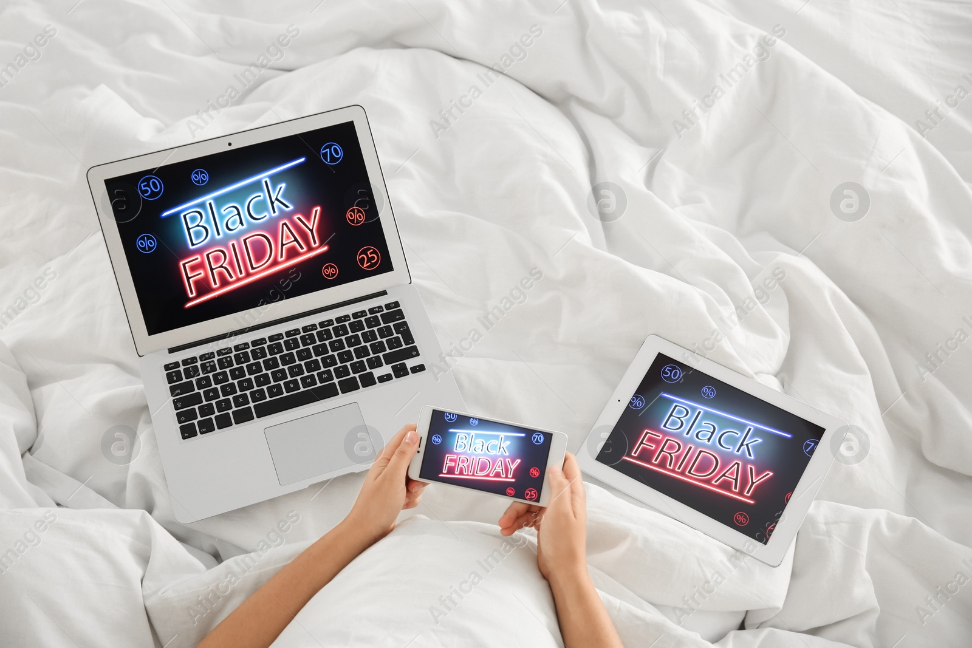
the tablet, width
~170mm
the laptop @ (268,307), width
~310mm
the smartphone, width
~73mm
